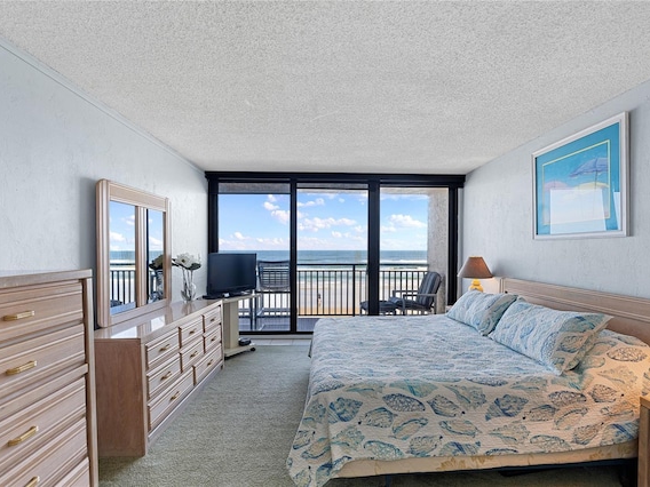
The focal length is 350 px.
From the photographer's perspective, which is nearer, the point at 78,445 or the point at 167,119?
the point at 78,445

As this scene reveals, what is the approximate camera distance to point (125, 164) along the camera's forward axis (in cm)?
301

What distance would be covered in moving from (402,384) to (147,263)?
2.60 meters

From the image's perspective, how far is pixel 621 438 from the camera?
189cm

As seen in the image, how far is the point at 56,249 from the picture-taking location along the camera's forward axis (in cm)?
222

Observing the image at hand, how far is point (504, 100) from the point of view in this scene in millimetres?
2490

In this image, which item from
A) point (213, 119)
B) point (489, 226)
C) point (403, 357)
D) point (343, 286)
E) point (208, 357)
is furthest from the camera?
point (343, 286)

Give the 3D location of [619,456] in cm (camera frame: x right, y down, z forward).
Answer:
(168, 122, 192)

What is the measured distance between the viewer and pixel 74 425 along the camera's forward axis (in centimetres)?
164

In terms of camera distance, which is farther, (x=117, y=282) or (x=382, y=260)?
(x=382, y=260)

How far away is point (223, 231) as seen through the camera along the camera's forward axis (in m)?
5.61

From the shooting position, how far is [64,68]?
2.12 m

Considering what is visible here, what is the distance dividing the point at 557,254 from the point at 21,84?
4028 mm

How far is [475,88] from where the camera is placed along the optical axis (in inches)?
90.9

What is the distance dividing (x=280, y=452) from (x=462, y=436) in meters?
1.19

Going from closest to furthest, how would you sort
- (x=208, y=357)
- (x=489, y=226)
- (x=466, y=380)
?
(x=466, y=380) < (x=208, y=357) < (x=489, y=226)

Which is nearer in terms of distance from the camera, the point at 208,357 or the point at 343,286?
the point at 208,357

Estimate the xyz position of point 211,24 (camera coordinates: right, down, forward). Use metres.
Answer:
(-0.55, -1.05, 1.68)

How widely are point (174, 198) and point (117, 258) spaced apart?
54.3 inches

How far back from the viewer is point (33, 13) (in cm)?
162

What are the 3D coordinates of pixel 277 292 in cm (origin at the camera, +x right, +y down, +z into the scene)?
(-78, 81, 580)

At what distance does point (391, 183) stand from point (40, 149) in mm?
4169

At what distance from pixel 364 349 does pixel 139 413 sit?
1.59 metres
